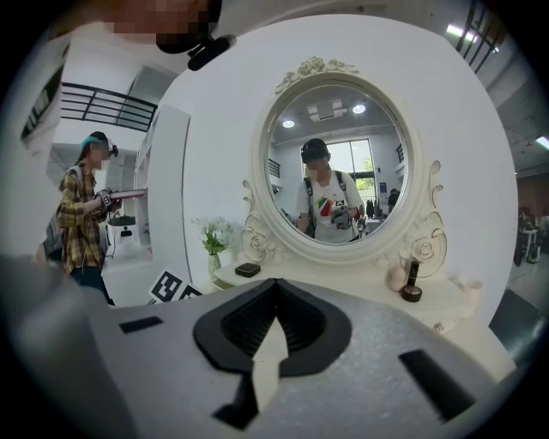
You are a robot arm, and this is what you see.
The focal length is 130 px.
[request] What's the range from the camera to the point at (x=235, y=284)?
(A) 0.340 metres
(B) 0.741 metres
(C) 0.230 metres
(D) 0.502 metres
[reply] A
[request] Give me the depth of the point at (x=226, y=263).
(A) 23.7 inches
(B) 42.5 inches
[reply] A
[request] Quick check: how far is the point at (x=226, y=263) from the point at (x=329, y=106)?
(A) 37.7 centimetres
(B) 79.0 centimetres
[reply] B
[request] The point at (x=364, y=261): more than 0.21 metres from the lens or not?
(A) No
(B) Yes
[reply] B
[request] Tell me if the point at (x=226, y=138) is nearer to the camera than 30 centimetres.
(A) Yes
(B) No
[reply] B
